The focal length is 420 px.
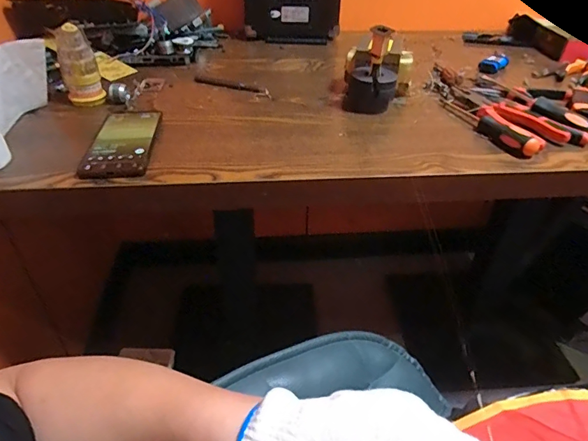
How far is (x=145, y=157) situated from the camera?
495 mm

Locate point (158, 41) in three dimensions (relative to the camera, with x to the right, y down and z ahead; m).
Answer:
(-0.243, -0.320, 0.755)

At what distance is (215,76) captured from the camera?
702 mm

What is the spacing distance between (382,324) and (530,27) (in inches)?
36.47

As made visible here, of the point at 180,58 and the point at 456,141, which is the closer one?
the point at 456,141

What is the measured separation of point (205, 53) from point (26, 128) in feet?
1.161

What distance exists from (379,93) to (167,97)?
31.2cm

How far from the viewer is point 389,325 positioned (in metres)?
1.377

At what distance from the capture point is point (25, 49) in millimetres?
537

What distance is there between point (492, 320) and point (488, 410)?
81.6cm

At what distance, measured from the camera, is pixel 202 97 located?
0.631m

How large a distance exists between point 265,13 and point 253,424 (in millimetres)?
784

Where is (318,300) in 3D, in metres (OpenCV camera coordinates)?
(0.083, 0.272, 1.431)

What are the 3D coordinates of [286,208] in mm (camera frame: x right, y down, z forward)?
(-25, -37, 1320)

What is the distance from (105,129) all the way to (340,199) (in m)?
0.924

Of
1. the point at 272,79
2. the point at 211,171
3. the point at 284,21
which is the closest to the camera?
the point at 211,171

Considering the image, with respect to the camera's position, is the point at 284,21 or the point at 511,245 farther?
the point at 511,245

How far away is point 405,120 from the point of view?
1.966 ft

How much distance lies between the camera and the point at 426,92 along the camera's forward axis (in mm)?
680

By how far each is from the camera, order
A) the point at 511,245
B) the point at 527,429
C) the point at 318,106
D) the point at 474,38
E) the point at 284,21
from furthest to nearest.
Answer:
1. the point at 511,245
2. the point at 474,38
3. the point at 284,21
4. the point at 318,106
5. the point at 527,429

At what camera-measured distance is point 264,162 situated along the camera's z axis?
503 mm

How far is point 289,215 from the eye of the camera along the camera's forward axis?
1337 millimetres

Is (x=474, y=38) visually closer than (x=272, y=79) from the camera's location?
No
